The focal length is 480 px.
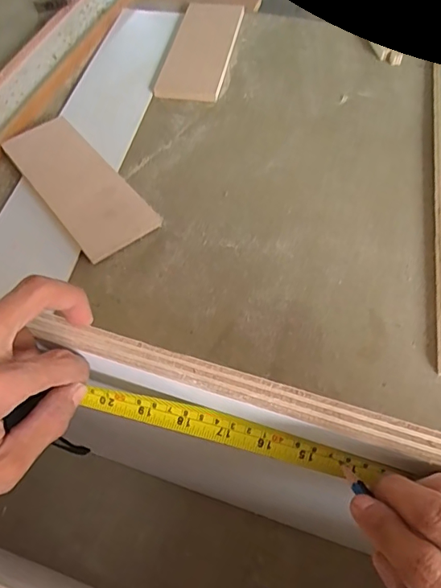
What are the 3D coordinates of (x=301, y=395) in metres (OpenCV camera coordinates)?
(0.046, 0.057, 0.272)

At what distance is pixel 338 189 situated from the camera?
790 mm

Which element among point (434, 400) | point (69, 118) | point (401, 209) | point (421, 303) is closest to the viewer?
point (434, 400)

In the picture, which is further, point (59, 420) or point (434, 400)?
point (434, 400)

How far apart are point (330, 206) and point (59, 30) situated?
694 millimetres

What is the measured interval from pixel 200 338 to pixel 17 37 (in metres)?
0.85

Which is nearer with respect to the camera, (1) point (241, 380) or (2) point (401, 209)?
(1) point (241, 380)

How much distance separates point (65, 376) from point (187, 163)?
63.5 centimetres

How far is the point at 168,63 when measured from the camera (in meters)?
0.97

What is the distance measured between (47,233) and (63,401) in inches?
20.26

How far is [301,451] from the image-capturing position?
0.29 metres

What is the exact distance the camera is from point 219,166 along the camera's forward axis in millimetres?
827

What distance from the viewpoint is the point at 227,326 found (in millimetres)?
668

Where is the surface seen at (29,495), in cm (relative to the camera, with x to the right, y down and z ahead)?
(-21.8, 23.0, 55.1)

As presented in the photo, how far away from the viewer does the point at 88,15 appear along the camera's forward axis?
1.04 m

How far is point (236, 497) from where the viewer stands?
1.744ft

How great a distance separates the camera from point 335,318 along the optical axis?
66.5 cm

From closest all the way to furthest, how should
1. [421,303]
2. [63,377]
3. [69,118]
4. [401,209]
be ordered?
[63,377], [421,303], [401,209], [69,118]

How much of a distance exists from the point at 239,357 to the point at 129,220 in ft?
0.92

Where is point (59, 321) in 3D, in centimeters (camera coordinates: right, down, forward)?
(-10.2, 1.7, 30.6)

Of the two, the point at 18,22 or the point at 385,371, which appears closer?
the point at 385,371

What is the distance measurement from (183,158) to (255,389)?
25.49 inches

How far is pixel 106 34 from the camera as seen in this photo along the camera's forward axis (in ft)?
3.35
